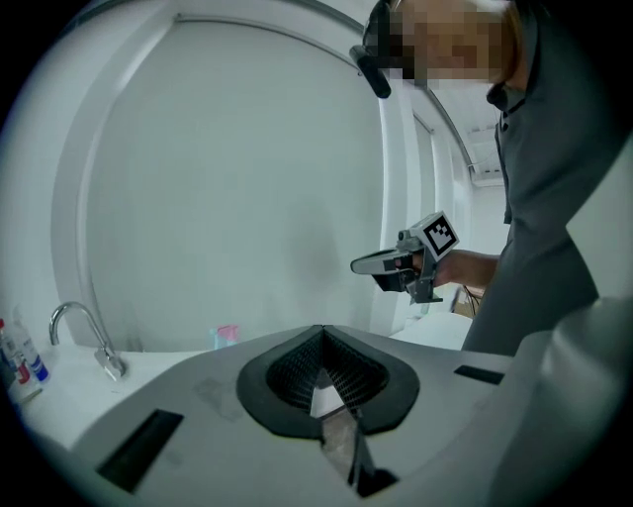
> Estimate the distance between the camera and point (209, 188).
Approx. 46.1 centimeters.
> Quick one: point (418, 174) nearer the lens than point (435, 155)?
Yep.
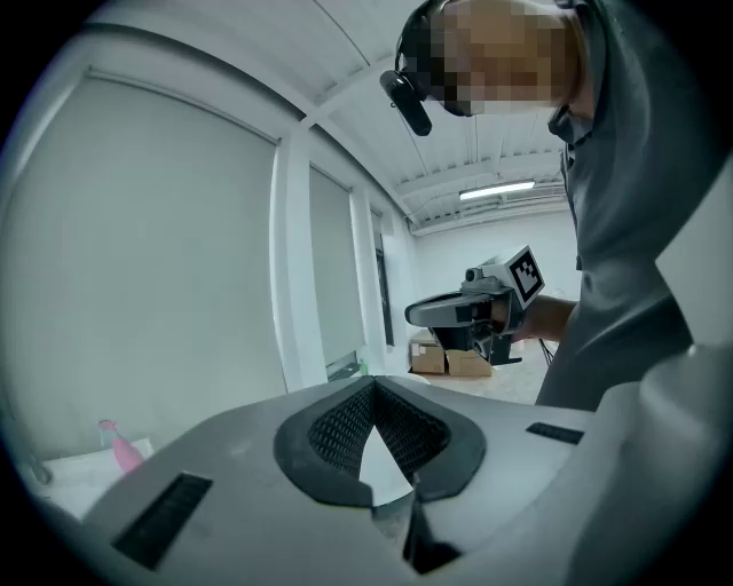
> Estimate the distance between the camera and point (501, 302).
Approx. 19.2 centimeters.
> Quick one: point (504, 288) nearer the lens than point (423, 157)?
Yep.
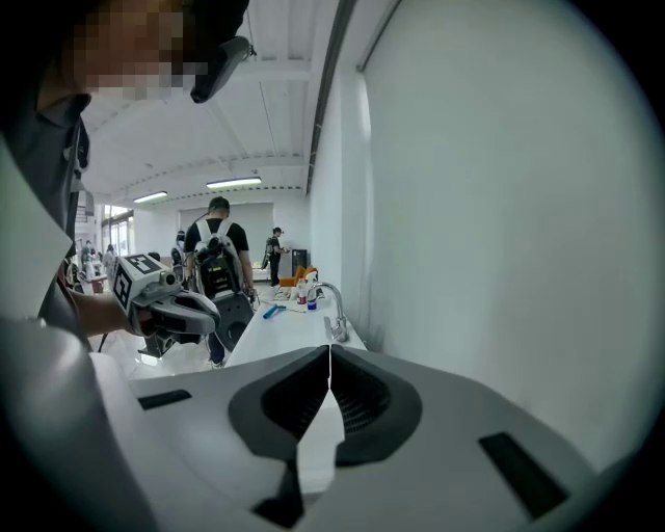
> Estimate the distance between the camera and point (459, 368).
Approx. 31.3 centimeters.
> Quick one: point (296, 129) nearer the lens than point (449, 318)?
Nope.
